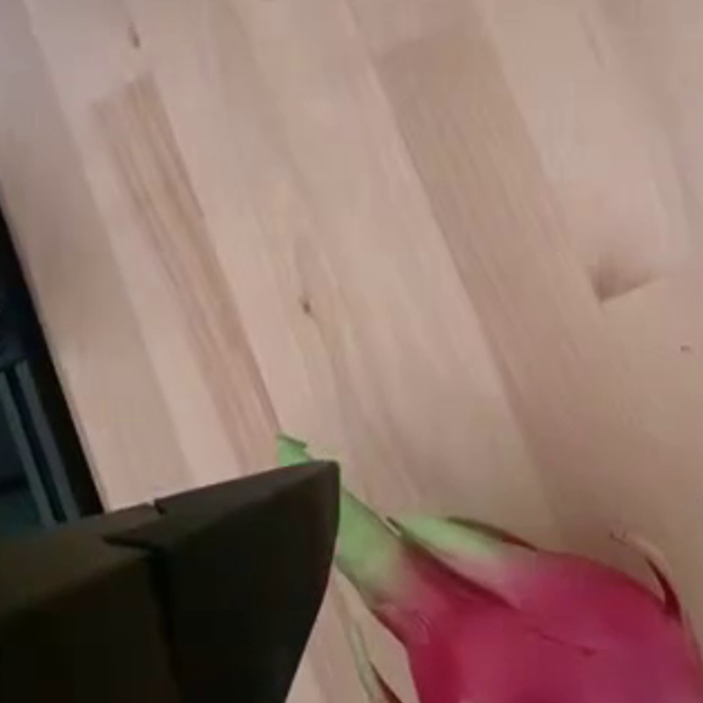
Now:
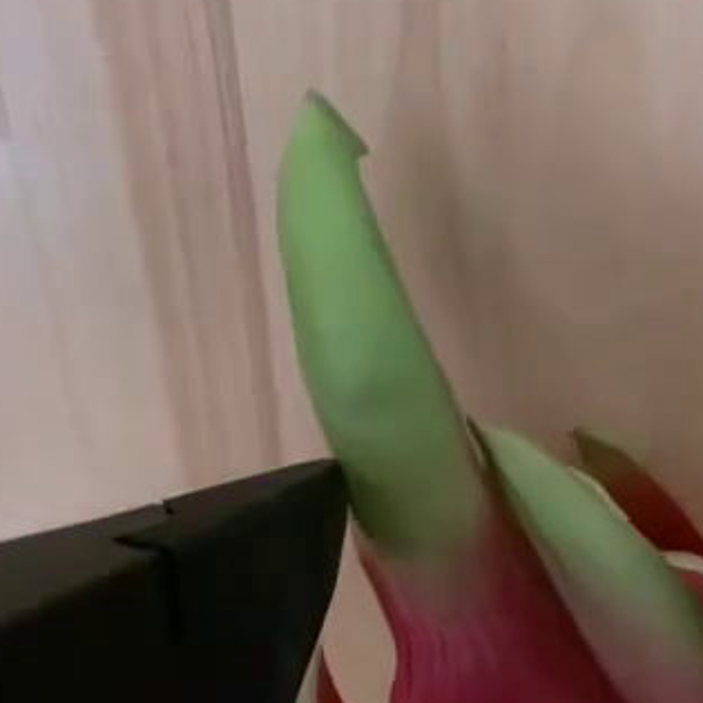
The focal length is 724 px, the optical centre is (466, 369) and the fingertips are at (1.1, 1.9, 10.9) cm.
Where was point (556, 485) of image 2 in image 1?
[444, 522]
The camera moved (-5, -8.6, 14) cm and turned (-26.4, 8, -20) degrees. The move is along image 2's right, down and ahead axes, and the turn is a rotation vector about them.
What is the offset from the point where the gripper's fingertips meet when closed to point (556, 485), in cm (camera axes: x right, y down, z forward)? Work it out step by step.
In image 1: (444, 522)
Lens distortion: small
Without the rotation = (444, 522) rotated by (26.4, -8, 20) degrees = (348, 152)
Disparity in y = 152 − 485 = -333 px
Pixels from centre = 152 − 369 = -217 px
Depth = (focal length × move down − pixels from centre × move ahead) ÷ disparity = (724 × (-8.6) − (-217) × 14) ÷ (-333) = (-6226.4 − (-3038)) ÷ (-333) = -3188.4 ÷ (-333) = 9.6 cm
Right of the camera = (x − centre x) × depth ÷ focal length = (556 − 466) × 9.6 ÷ 724 = 1.2 cm
Down from the camera = (y − centre y) × depth ÷ focal length = (485 − 369) × 9.6 ÷ 724 = 1.5 cm
Offset = (right, down, depth) − fingertips = (1.2, 1.5, 9.6) − (1.1, 1.9, 10.9) = (0.1, -0.4, -1.3) cm
Would the fingertips close on that exact spot? yes
